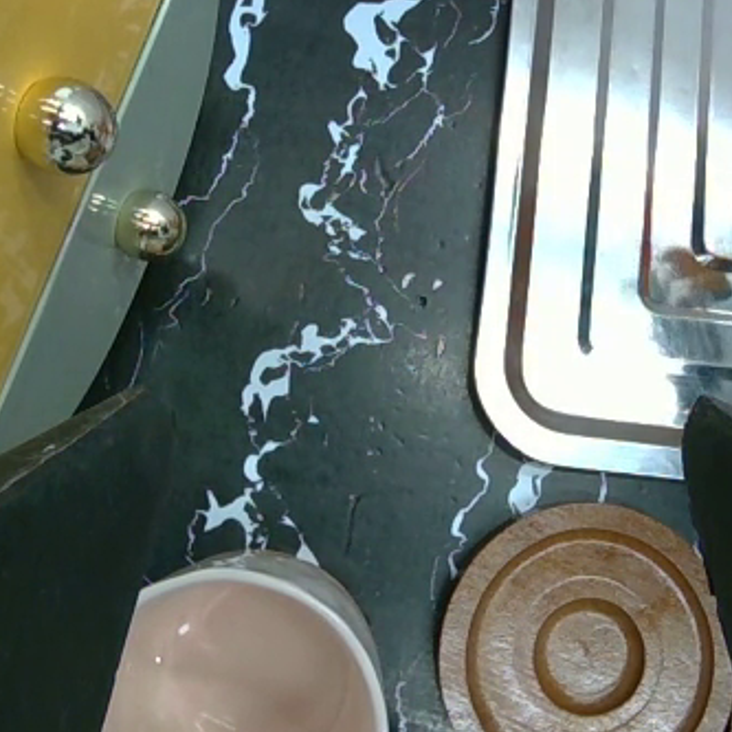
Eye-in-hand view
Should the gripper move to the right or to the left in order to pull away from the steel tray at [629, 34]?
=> Left.
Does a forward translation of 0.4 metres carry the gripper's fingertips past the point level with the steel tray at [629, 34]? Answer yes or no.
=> Yes.
